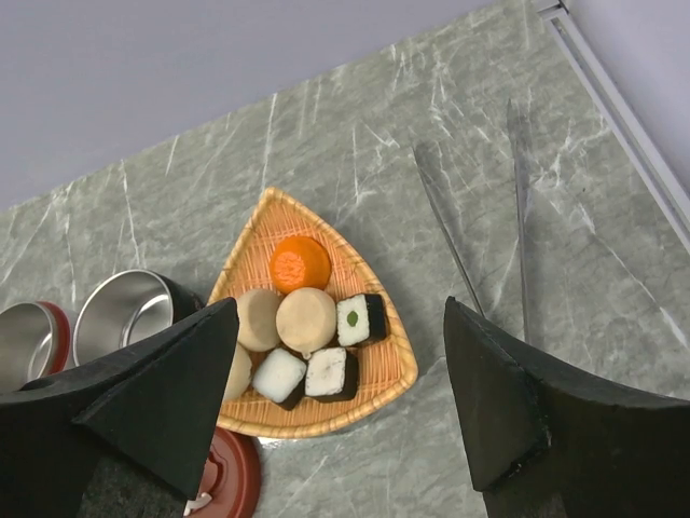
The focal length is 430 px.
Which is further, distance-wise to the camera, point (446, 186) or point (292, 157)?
point (292, 157)

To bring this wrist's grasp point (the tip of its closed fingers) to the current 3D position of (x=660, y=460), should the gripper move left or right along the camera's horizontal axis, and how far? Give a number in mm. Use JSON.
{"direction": "right", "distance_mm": 40}

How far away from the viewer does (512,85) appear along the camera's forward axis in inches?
17.88

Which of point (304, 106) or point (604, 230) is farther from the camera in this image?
point (304, 106)

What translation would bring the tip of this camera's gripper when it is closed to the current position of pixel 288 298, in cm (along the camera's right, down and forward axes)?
(-5.4, 2.0, 24.1)

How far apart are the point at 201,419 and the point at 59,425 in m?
0.058

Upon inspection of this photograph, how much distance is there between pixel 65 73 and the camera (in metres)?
0.478

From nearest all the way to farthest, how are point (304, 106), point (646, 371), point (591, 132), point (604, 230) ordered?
point (646, 371) → point (604, 230) → point (591, 132) → point (304, 106)

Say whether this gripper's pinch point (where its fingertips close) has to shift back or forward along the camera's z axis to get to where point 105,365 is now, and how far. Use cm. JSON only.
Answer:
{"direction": "back", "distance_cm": 6.1}

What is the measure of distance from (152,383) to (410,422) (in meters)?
0.312

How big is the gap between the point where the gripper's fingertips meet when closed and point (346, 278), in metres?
0.257

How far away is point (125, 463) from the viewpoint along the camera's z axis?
3.09 inches

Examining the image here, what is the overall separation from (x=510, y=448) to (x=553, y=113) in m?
0.427

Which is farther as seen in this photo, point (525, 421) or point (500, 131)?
point (500, 131)

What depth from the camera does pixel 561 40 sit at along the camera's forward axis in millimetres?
458

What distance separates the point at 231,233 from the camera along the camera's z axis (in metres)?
0.493

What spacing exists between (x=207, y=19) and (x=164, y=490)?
1.599 ft

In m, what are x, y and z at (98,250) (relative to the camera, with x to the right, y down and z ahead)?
(-0.330, -0.008, 0.545)

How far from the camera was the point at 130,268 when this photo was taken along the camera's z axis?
0.518 meters

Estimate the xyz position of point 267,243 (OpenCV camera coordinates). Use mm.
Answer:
(-86, -14, 429)

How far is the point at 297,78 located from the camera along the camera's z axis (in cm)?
54.4

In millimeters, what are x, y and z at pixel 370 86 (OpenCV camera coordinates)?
(21, -205, 511)

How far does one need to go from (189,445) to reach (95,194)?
0.591 m

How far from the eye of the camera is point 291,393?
36.6 cm

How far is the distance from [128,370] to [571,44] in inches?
20.73

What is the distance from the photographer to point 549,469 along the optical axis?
6.8 centimetres

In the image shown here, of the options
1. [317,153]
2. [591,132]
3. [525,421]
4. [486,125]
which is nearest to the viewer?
[525,421]
